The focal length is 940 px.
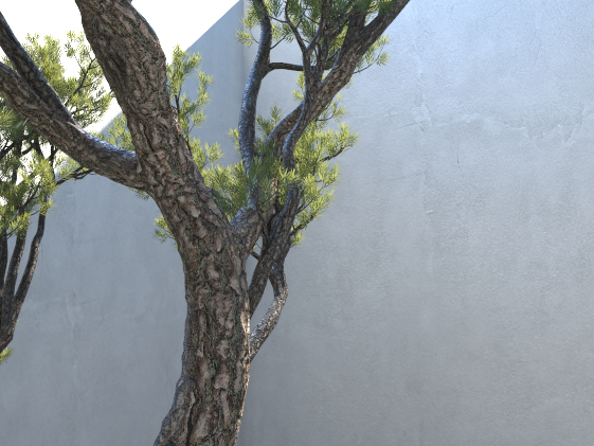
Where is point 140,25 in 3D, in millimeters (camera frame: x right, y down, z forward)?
(-259, -328, 1595)

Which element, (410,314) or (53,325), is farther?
(410,314)

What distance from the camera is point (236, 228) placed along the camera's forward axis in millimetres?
1891

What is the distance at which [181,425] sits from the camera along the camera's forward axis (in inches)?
67.2

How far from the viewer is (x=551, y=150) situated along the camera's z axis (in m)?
4.37

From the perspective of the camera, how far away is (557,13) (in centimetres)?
441

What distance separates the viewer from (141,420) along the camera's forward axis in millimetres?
4356

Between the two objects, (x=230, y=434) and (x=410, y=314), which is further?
(x=410, y=314)

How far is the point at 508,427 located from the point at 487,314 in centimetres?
55

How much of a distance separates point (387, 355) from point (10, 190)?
2.59 metres

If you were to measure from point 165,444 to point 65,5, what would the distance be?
9.07 ft

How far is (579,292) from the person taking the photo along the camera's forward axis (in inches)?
168

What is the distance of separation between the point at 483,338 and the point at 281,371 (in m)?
1.14

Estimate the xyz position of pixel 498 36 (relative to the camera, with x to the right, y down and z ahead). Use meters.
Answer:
(0.99, -0.92, 4.54)

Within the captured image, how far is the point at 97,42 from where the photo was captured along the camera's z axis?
1.75 metres

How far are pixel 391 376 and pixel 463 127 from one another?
4.26 feet

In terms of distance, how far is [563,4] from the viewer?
4393 mm

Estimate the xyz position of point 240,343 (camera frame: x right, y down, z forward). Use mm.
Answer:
(-105, 228, 1779)

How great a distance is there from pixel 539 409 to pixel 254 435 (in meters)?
1.57

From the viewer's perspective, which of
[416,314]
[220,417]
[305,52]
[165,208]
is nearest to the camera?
[220,417]

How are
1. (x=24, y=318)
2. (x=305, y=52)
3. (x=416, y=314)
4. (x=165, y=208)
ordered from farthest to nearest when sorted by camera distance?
(x=416, y=314), (x=24, y=318), (x=305, y=52), (x=165, y=208)

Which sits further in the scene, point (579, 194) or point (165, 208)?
point (579, 194)

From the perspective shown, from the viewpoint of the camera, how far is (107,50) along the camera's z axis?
68.7 inches
